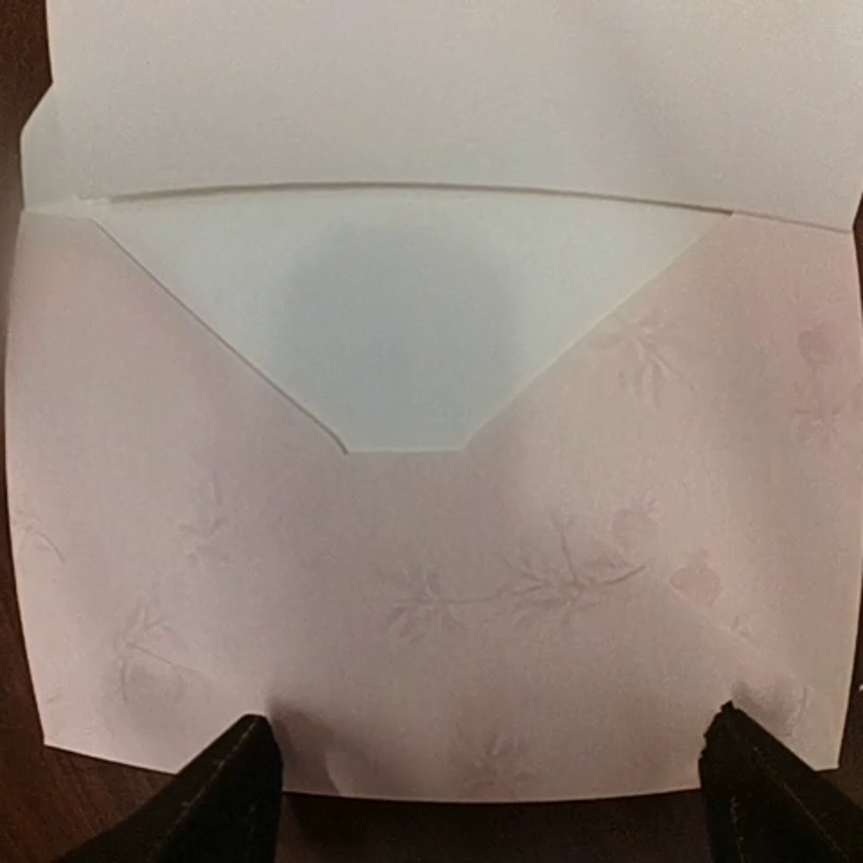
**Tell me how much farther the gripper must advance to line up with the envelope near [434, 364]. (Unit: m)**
0.027 m

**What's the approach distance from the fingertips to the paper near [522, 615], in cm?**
1.1 cm

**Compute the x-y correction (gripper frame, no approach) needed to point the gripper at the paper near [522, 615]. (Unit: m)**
Right 0.005 m and up 0.023 m

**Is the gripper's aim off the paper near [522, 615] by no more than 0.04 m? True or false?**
True

